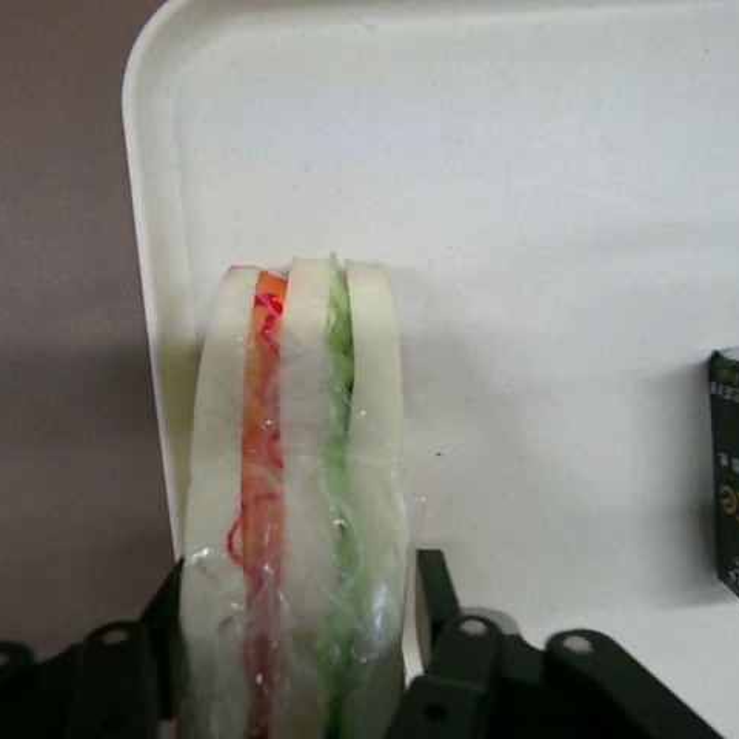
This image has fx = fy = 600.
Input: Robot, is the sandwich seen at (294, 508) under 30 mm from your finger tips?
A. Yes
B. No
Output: B. No
